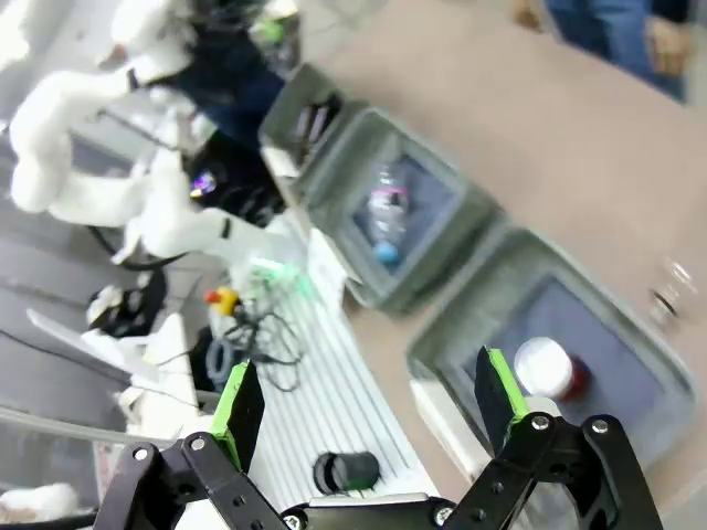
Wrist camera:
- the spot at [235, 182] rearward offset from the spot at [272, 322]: 136.1 centimetres.
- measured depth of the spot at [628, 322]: 35.6 centimetres.
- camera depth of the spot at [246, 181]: 239.7 centimetres.
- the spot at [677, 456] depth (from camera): 29.4 centimetres.
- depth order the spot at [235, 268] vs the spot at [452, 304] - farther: The spot at [235, 268].
